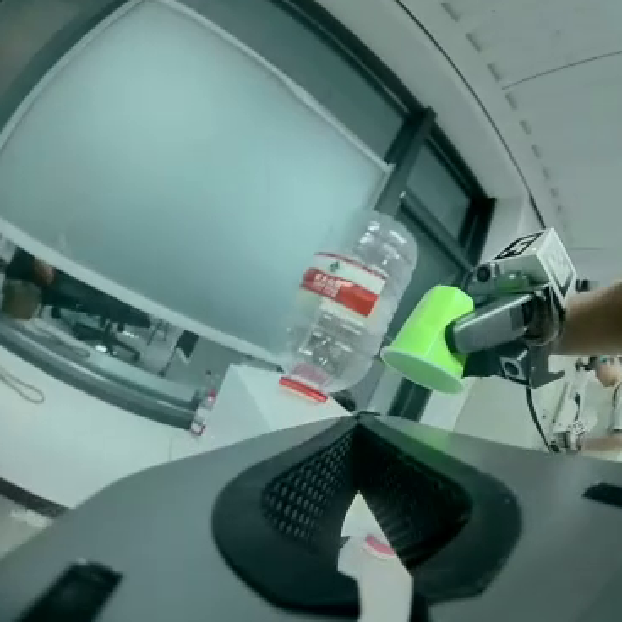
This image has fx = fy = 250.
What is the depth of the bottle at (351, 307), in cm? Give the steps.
Actual span: about 21.2 cm
Opposite edges: (301, 285), (387, 324)
Span in the image = sqrt((387 - 301)^2 + (324 - 285)^2) = 94 px
Distance = focal length * actual span / span in the image = 250 * 21.2 / 94 = 56.4 cm
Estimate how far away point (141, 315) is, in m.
0.799
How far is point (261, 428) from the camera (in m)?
0.398
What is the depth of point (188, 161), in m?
0.855
